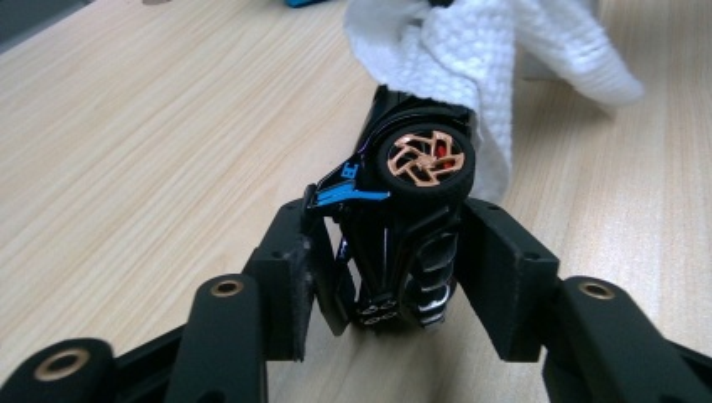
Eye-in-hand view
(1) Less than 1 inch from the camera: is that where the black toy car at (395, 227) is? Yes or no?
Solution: No
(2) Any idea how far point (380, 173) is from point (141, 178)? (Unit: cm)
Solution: Around 16.4 centimeters
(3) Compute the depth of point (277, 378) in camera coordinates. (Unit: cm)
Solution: Around 12.0 centimeters
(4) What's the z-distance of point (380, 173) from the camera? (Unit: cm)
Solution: Around 8.0 centimeters
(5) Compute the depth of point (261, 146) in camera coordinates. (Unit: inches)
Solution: Around 7.6 inches
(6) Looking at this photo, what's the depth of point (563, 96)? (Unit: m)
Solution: Around 0.182 meters
